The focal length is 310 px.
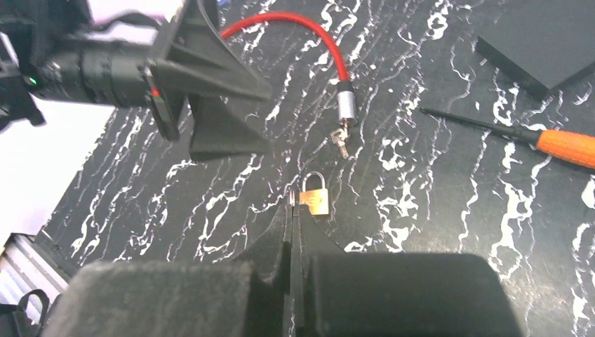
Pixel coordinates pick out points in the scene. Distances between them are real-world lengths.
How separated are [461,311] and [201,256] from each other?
0.426 meters

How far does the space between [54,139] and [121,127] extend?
0.147 m

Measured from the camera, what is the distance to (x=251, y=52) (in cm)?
52.6

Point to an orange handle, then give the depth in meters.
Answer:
(564, 148), 0.280 meters

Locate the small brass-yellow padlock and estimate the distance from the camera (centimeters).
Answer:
(316, 199), 36.8 centimeters

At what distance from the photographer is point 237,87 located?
224 mm

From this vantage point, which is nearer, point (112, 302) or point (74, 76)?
point (112, 302)

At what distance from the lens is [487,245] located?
293mm

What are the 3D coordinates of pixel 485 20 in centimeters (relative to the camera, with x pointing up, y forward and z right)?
(18.9, 37.8, 23.6)

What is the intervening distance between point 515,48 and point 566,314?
264 mm

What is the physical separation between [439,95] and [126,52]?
0.334m

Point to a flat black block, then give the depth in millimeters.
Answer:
(547,42), 314 millimeters

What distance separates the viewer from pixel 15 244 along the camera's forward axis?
599 mm

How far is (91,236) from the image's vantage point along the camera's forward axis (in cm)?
51.8

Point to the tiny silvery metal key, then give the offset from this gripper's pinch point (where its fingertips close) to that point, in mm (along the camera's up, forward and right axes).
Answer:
(341, 142), offset (56, 242, 57)

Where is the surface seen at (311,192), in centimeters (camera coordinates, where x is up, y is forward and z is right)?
(-2.6, 37.4, 1.7)

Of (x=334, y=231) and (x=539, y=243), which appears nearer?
(x=539, y=243)

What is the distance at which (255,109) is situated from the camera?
47.5cm

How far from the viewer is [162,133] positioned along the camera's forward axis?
26.3 centimetres

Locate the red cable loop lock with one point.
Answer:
[311,24]

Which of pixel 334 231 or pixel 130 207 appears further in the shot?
pixel 130 207

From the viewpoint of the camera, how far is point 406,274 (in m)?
0.033
